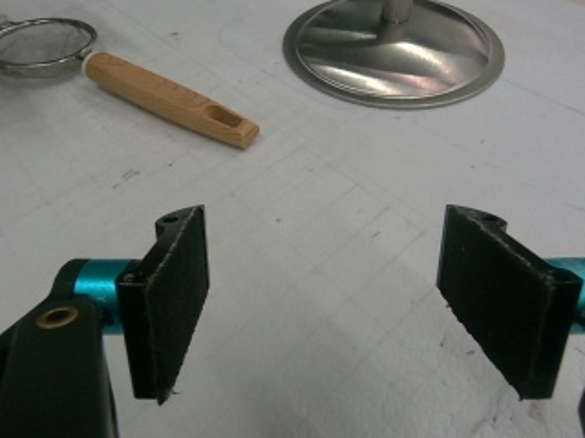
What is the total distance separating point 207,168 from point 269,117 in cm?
5.1

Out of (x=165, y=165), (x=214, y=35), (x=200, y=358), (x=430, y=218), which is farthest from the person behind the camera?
(x=214, y=35)

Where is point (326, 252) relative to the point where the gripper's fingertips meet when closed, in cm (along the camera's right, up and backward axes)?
(0.8, -0.8, -6.0)

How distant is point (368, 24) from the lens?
0.27 meters

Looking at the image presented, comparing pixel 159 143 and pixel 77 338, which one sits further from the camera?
pixel 159 143

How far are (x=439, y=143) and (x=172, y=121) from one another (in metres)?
0.15

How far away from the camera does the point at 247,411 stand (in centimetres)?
13.4

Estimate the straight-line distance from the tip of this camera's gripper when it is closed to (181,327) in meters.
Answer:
0.04

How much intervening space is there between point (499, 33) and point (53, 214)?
0.31 meters

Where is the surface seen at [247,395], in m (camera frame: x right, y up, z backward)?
(-0.016, -0.061, -0.137)

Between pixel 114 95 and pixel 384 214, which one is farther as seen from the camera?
pixel 114 95

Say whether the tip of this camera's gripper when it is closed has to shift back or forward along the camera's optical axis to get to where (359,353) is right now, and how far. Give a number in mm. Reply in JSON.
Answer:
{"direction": "forward", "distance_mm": 33}

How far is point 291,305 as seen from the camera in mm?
158

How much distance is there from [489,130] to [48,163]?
0.789ft

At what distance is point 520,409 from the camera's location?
133 millimetres

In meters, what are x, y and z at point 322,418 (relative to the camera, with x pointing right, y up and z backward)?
(0.010, -0.067, -0.132)

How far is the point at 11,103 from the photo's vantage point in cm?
24.6

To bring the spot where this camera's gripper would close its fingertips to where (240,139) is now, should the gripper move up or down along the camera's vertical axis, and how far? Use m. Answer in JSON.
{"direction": "up", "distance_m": 0.048}

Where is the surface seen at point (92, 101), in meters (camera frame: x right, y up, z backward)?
(-0.126, 0.074, -0.245)

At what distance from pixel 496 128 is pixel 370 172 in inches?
3.12

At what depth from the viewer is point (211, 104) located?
21.4 cm

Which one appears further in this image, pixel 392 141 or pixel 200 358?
pixel 392 141

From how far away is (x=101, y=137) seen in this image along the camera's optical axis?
224 millimetres

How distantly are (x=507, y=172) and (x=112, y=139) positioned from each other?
0.21m

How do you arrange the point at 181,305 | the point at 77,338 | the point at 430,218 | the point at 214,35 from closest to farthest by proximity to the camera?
the point at 77,338
the point at 181,305
the point at 430,218
the point at 214,35

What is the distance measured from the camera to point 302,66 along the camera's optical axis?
258 mm

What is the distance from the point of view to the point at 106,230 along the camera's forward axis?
18.3cm
